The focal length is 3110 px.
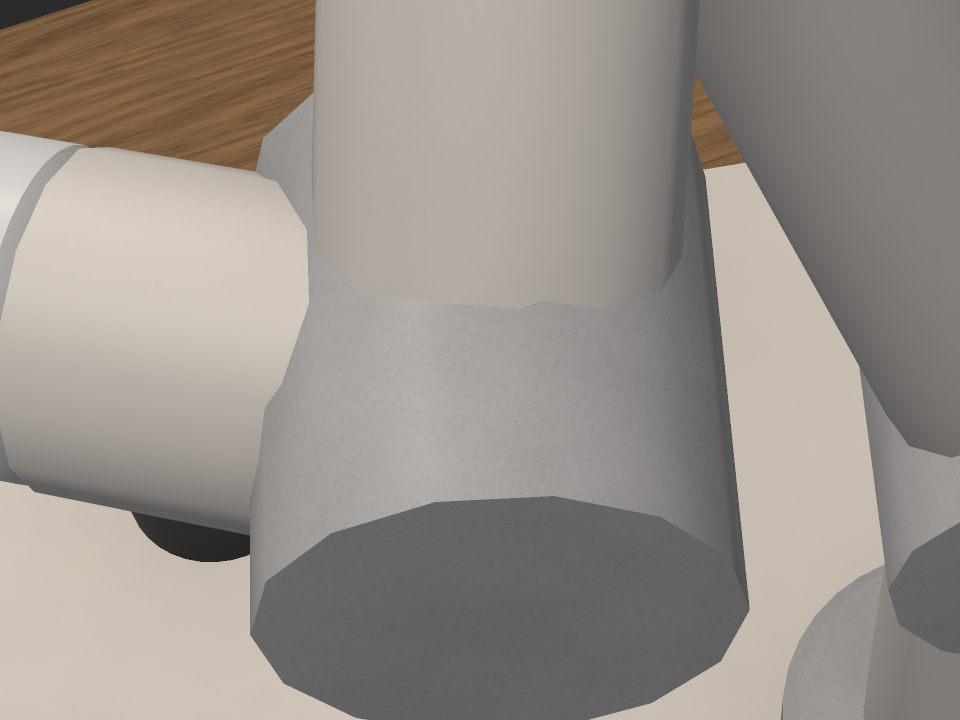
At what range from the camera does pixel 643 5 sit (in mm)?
438

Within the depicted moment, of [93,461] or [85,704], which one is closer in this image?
[93,461]

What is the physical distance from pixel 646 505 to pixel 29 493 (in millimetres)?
458

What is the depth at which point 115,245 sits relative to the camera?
47.0 centimetres

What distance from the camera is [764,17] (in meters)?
0.506

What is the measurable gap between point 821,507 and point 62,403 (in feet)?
1.368

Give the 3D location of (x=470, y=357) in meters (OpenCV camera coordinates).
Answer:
(-0.001, 0.000, 0.441)

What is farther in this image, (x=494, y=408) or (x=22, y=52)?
(x=22, y=52)

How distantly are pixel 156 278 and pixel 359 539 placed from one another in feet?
0.188

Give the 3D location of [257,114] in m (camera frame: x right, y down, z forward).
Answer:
(-0.067, -0.074, 0.940)

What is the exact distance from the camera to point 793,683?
0.790 m

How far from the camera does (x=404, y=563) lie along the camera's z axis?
0.443 metres

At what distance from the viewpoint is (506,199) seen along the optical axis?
1.444 feet

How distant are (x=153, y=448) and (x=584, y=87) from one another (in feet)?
0.291

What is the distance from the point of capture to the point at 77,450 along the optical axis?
476mm

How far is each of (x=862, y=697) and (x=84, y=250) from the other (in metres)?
0.366

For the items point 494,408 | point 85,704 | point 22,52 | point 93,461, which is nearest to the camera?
point 494,408

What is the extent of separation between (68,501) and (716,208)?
20.8 centimetres

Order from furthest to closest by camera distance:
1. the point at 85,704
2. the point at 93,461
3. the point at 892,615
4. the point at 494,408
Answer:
the point at 85,704, the point at 892,615, the point at 93,461, the point at 494,408

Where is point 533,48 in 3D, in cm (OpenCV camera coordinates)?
(0.7, -4.3, 43.2)

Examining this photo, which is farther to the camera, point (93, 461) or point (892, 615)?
point (892, 615)

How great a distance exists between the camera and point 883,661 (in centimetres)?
74.4

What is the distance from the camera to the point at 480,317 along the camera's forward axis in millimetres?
445
